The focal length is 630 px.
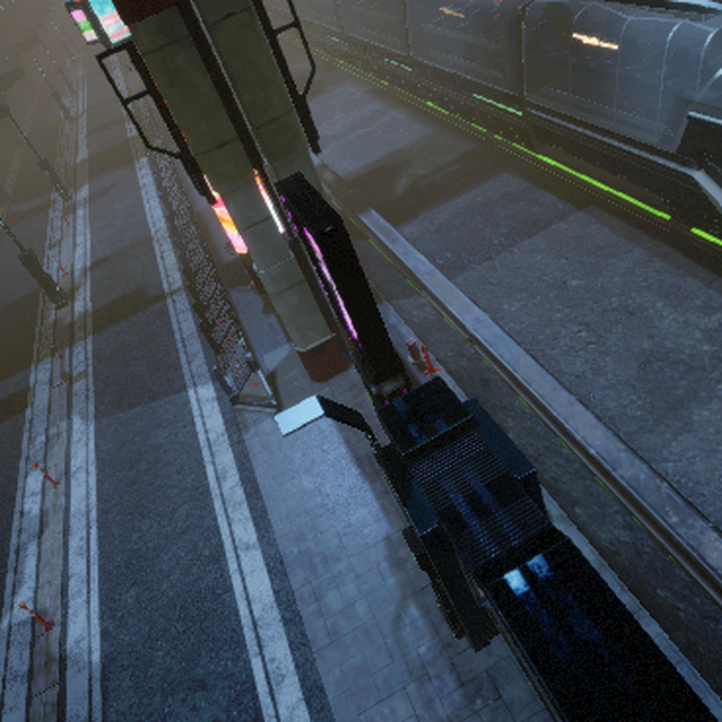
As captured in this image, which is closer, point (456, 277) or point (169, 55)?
point (169, 55)

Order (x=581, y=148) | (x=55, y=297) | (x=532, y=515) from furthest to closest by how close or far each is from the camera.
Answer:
(x=55, y=297) > (x=581, y=148) > (x=532, y=515)

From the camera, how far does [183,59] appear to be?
10.7m

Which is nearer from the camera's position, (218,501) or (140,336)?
(218,501)

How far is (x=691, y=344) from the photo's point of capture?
14.6 metres

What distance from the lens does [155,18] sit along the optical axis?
10.2m

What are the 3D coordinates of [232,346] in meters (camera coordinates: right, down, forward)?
(-3.60, -0.50, 17.56)

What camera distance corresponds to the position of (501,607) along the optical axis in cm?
692

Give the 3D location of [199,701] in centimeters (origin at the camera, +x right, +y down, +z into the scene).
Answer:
(-278, 574, 1138)

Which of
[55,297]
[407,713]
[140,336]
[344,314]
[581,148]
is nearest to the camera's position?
[407,713]

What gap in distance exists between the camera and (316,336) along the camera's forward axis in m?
15.2

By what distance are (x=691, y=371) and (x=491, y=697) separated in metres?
8.31

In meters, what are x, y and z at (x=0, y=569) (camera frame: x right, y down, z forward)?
(-8.40, 4.77, 15.11)

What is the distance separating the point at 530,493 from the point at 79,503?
1184 cm

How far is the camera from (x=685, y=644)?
1003 centimetres

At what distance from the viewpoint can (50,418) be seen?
1883 centimetres

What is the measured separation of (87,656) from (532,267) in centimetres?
1450

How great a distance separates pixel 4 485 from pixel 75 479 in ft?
7.85

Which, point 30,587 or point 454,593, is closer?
point 454,593

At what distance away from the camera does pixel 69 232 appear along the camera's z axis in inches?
1160

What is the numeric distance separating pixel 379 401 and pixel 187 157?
6079mm

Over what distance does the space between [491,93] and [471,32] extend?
90.8 inches

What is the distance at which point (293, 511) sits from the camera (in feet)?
44.5
